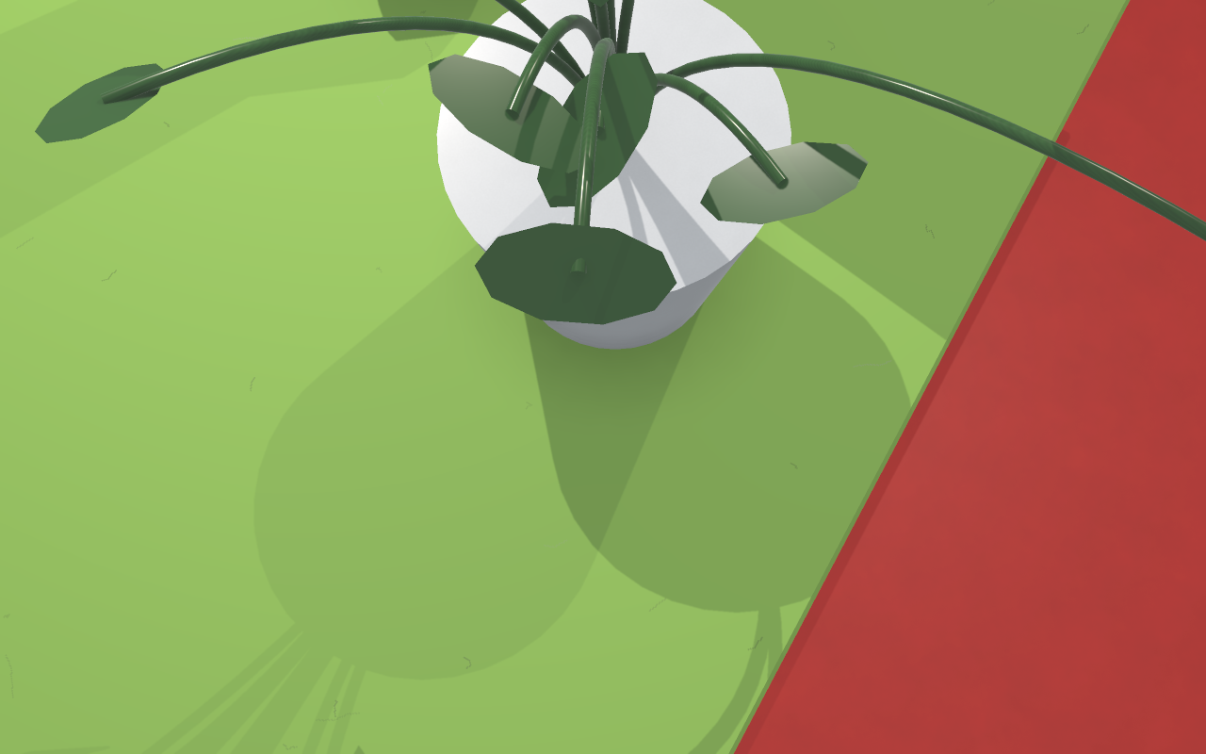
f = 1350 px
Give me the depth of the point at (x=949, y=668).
About 1491 mm.

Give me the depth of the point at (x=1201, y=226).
About 329 mm.

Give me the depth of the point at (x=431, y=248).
About 642 mm.

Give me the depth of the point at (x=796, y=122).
About 658 mm.

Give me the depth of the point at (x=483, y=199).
About 514 mm.

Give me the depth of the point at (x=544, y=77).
About 529 mm.

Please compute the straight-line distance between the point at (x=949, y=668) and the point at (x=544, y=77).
Somewhere around 1134 mm.

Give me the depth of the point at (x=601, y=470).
The point at (x=601, y=470) sits about 610 mm away.

